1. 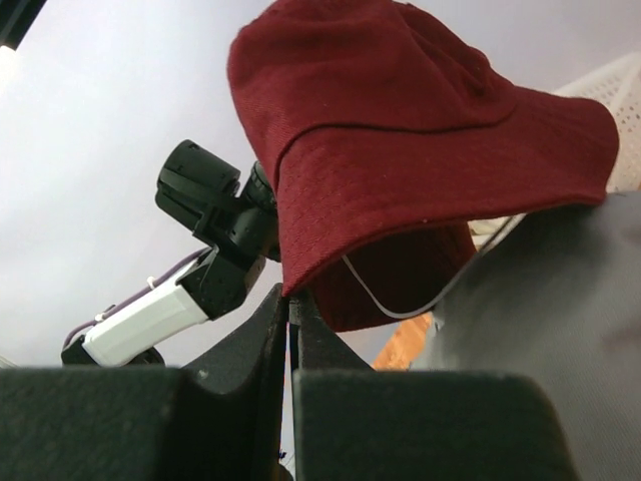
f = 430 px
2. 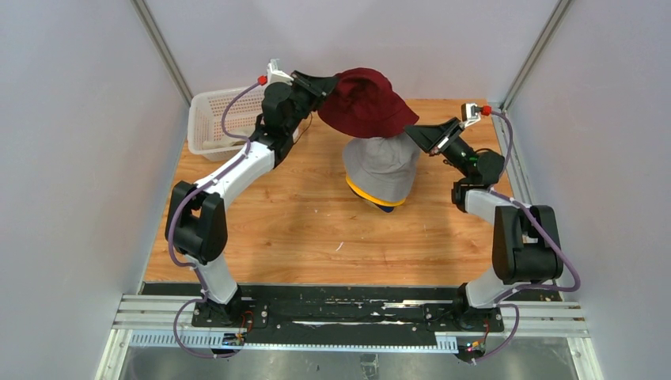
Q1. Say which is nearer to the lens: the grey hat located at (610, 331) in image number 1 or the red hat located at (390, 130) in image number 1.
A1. grey hat

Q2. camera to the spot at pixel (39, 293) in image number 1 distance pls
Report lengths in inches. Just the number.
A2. 34.4

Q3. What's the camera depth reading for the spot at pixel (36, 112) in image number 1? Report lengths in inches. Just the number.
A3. 32.6

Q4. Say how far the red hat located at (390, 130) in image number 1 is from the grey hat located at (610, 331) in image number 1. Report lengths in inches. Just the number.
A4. 3.7

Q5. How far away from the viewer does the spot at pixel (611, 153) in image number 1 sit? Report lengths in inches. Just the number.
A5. 7.1

